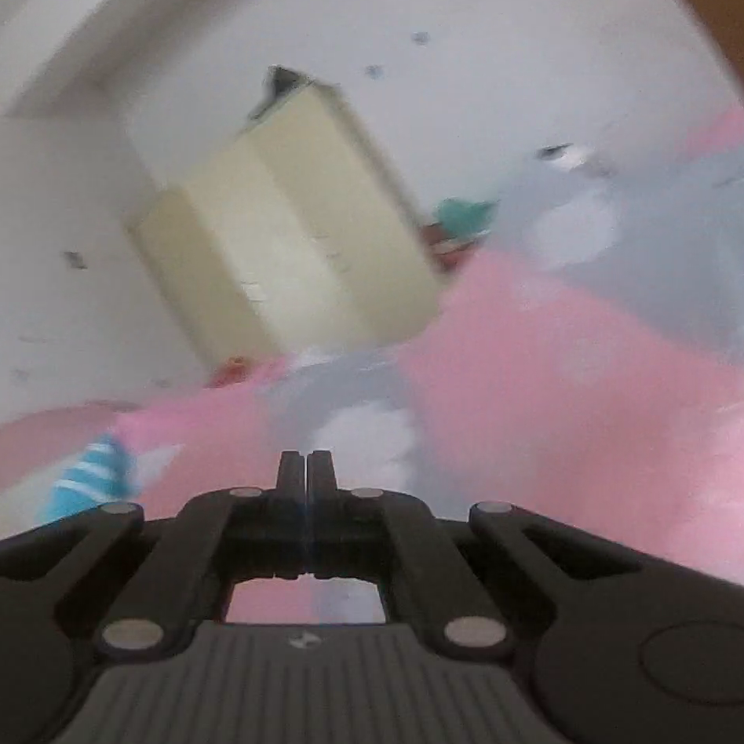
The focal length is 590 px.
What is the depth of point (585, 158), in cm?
60.2
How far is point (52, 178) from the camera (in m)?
2.31
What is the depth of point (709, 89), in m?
1.91
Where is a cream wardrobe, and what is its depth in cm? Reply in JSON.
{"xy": [286, 242], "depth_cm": 232.6}
